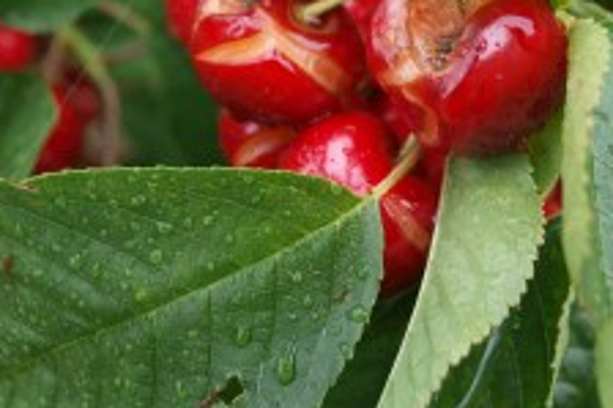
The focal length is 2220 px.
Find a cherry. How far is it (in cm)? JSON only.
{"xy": [469, 64], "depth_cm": 24.4}
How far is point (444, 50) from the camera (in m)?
0.249
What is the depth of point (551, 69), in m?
0.246
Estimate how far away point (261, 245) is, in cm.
24.7
